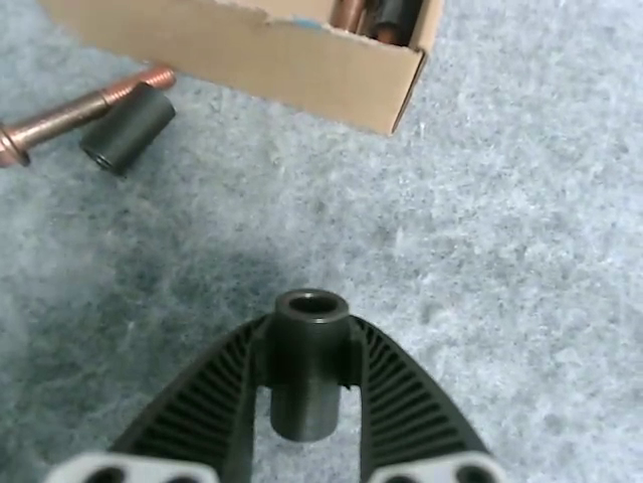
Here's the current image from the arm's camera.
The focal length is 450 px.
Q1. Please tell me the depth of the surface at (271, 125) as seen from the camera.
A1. 7.5 in

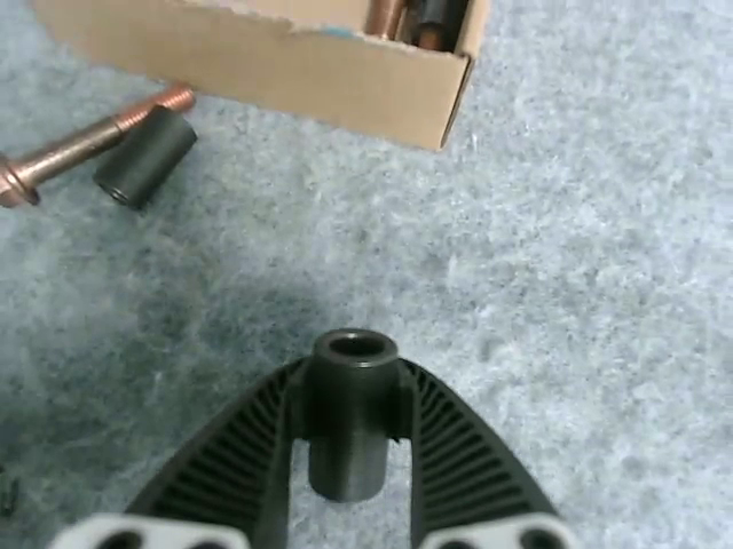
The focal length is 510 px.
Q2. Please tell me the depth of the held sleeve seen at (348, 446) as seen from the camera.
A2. 4.5 in

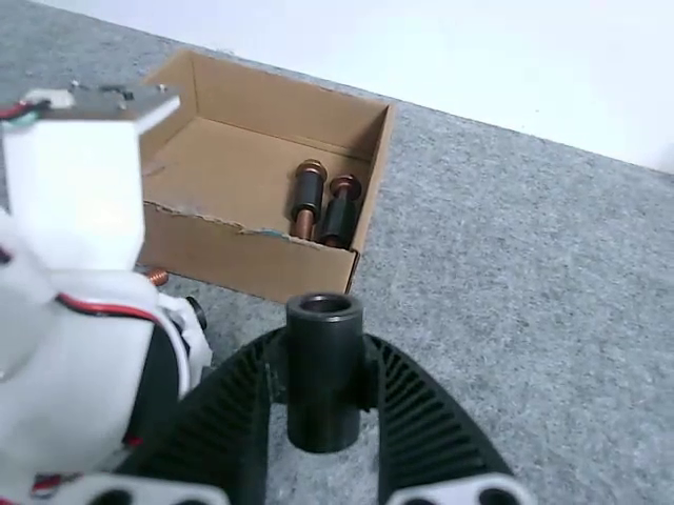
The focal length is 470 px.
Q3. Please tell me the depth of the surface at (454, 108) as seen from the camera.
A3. 17.3 in

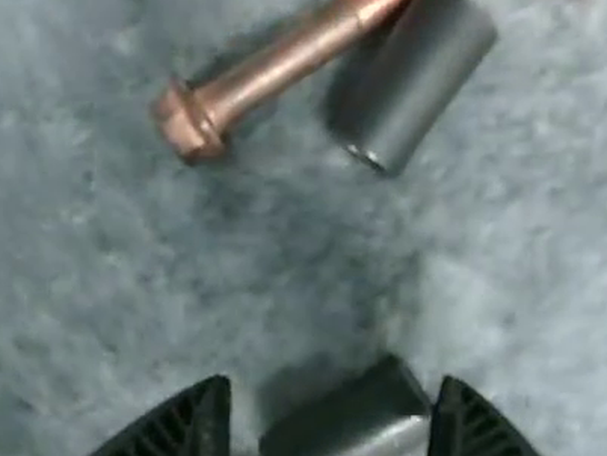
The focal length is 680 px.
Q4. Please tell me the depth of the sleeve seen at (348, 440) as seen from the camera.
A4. 5.1 in

